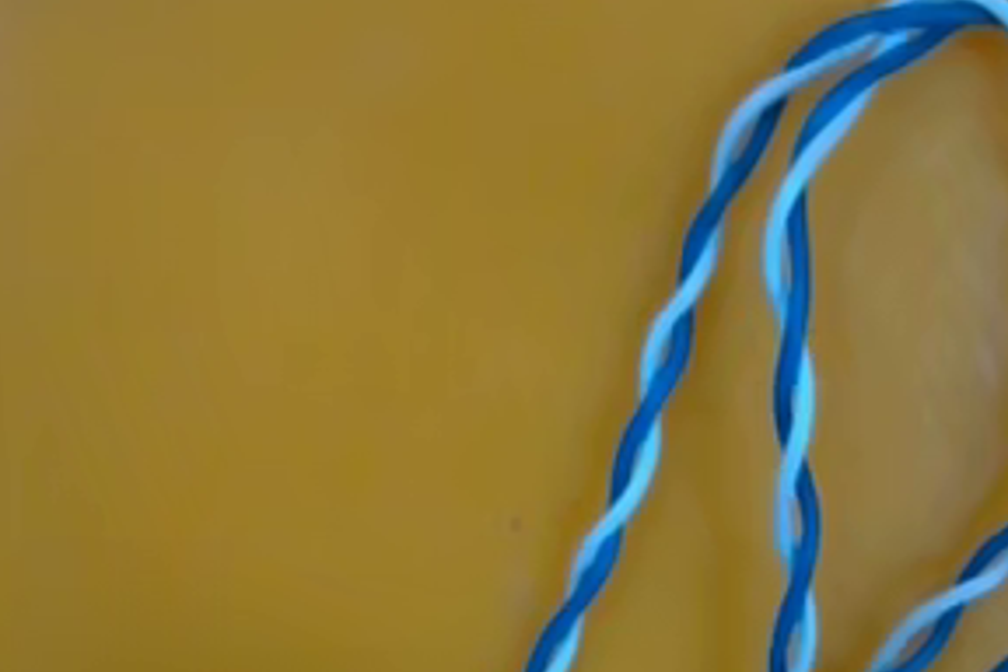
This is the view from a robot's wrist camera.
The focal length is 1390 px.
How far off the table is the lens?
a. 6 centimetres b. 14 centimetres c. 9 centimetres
c

